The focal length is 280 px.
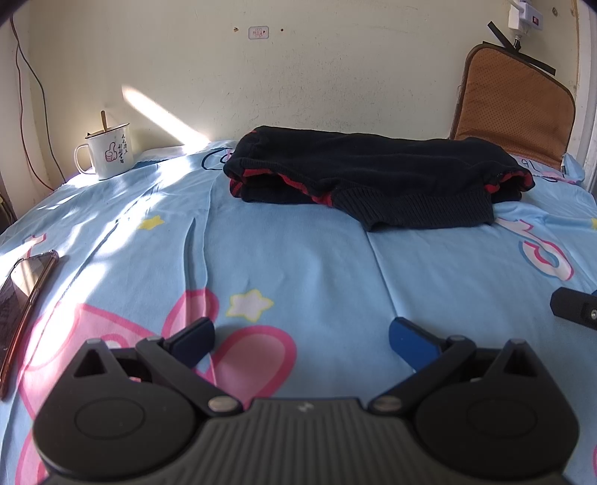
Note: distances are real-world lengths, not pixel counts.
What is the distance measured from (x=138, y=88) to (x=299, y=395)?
553 millimetres

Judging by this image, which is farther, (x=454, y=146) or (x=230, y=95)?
(x=230, y=95)

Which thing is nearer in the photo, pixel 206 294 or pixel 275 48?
pixel 206 294

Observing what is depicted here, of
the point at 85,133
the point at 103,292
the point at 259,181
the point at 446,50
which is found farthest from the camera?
the point at 85,133

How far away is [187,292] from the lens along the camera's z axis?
17.2 cm

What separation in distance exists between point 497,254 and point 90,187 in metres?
0.51

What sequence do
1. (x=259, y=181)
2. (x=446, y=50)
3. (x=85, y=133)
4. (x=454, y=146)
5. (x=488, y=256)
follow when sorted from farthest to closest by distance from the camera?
(x=85, y=133)
(x=446, y=50)
(x=454, y=146)
(x=259, y=181)
(x=488, y=256)

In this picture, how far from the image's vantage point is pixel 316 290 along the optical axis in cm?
17.5

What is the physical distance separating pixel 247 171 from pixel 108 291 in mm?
153

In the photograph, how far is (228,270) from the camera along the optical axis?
191 millimetres

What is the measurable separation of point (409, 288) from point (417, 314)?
0.02 meters

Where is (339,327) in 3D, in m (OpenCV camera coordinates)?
(0.019, 0.039, 0.153)

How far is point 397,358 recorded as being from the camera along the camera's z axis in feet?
0.44

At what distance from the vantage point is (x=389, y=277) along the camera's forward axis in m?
0.18

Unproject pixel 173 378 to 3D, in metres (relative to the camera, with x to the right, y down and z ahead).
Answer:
(-0.038, 0.035, 0.069)

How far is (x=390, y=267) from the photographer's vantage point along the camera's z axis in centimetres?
19.3

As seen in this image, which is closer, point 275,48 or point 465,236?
point 465,236

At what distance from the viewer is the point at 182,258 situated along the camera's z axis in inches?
7.76

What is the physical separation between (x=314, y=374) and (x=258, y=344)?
0.114ft

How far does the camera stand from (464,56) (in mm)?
347

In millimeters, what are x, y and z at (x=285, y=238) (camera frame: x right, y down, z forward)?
(-15, -15, 220)

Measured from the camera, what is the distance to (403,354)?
125mm

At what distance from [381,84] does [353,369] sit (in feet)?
1.50
